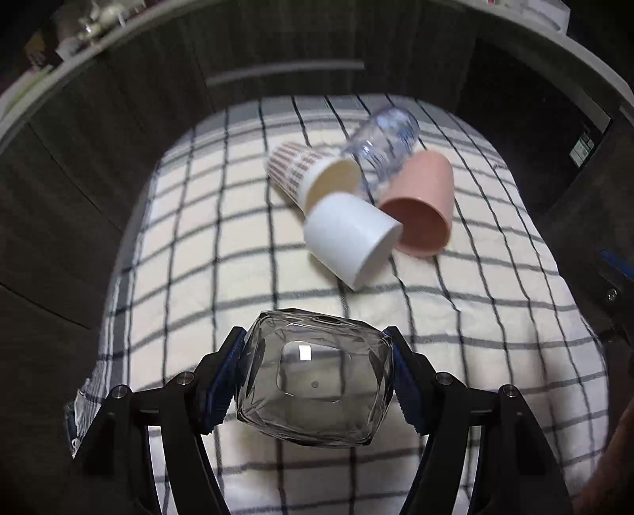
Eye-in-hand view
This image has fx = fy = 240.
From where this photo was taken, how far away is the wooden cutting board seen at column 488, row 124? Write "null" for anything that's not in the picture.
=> null
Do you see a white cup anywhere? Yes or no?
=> Yes
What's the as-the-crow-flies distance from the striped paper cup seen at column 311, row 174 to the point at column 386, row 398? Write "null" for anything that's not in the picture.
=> About 180 millimetres
